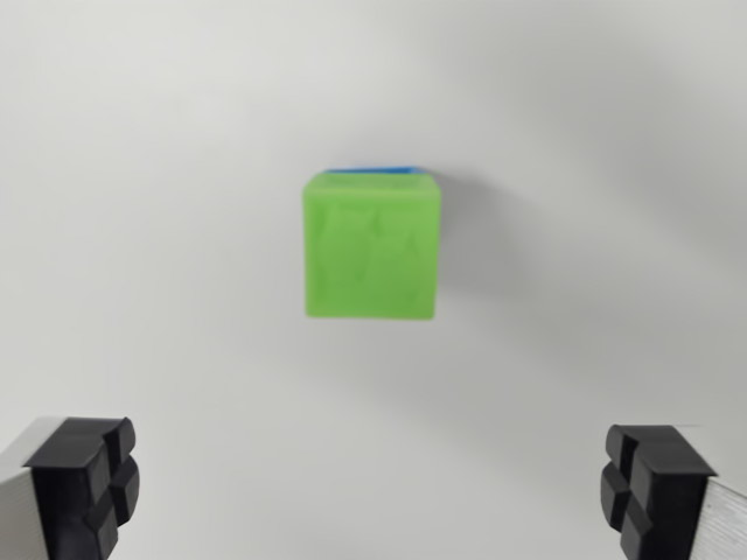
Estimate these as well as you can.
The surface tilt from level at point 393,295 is 2°.
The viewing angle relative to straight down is 15°.
